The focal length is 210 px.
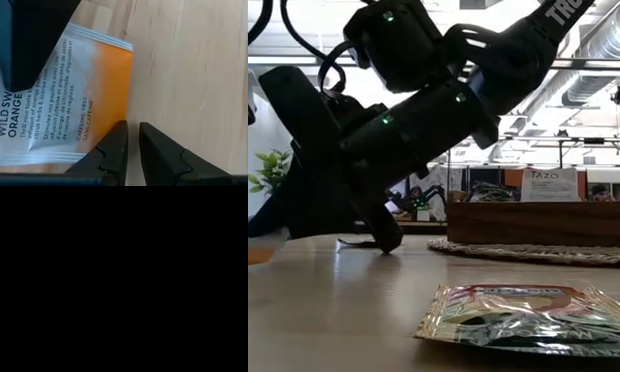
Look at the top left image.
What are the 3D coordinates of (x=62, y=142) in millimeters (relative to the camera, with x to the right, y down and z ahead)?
(-25, 20, 84)

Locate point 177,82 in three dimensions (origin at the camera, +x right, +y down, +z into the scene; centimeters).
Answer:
(2.7, -0.5, 10.6)

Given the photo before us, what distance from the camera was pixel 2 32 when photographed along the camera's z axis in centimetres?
6.3

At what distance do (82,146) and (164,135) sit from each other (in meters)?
0.035

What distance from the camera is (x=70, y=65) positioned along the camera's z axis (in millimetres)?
86

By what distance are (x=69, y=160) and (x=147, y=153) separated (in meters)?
0.032

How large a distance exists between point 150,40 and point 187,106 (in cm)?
3.8

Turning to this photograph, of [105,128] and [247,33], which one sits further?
[247,33]

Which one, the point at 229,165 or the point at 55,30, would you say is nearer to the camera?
the point at 55,30

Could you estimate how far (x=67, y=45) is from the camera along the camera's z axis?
0.282 ft

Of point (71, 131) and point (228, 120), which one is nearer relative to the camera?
point (71, 131)

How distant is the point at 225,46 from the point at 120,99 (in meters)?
0.069

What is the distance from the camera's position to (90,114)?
0.089m

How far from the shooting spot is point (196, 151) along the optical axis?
10.2 centimetres

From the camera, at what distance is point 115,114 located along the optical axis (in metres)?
0.094

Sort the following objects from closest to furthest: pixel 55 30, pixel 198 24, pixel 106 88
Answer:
1. pixel 55 30
2. pixel 106 88
3. pixel 198 24

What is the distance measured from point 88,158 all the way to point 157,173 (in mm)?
27

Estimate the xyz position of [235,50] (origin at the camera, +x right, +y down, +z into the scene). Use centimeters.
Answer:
(6.3, -2.4, 11.8)

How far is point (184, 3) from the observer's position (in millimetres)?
116

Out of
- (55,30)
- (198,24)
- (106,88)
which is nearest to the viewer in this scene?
(55,30)

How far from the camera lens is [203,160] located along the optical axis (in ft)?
0.219

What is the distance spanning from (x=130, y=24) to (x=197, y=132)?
2.52 inches

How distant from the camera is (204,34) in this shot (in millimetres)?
116
